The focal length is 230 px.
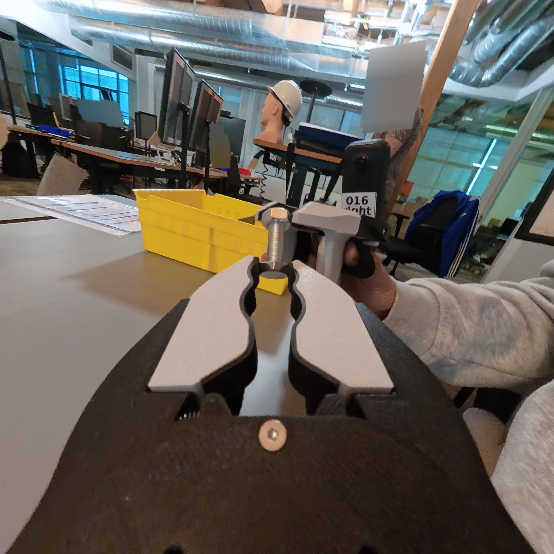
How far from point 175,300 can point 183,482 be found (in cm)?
28.7

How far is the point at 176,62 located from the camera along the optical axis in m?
0.874

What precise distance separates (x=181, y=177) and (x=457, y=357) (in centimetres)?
124.3

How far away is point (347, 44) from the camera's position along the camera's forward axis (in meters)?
3.509

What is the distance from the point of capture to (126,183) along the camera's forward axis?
4.429m

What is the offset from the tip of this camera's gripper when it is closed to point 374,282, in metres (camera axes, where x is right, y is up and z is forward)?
(0.096, -0.015, 0.081)

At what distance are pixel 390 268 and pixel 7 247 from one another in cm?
321.2

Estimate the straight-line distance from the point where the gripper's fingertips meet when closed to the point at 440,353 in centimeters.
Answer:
22.7

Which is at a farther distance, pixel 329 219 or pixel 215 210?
pixel 215 210

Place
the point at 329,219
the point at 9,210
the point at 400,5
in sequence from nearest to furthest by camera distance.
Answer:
the point at 329,219, the point at 9,210, the point at 400,5

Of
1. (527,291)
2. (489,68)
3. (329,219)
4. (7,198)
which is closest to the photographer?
(329,219)

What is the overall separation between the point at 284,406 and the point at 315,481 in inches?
6.89

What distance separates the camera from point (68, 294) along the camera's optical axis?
26.9 centimetres

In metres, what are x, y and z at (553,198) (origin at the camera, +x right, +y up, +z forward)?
(0.740, 0.211, 0.622)

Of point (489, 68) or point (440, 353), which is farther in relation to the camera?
point (489, 68)

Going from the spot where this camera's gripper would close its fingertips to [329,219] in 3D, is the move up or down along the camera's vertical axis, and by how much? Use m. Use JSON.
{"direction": "up", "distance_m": 0.027}

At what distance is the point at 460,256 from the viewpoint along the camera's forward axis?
6.615 feet

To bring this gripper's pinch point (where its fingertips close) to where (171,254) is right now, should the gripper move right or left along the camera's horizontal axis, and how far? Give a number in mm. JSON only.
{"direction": "left", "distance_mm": 182}

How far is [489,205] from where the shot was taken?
3.581 metres

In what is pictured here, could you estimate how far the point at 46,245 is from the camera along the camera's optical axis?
35.8 cm

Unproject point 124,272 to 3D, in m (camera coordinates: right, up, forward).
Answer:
(-0.223, 0.007, 0.339)

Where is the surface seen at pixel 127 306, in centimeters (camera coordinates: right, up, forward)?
(-17.6, -3.5, 27.2)

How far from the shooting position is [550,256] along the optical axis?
2168 mm

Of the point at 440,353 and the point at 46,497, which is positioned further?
the point at 440,353

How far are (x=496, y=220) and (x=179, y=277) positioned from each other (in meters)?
5.608

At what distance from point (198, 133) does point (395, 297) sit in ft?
4.641

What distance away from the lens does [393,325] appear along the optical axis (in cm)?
24.5
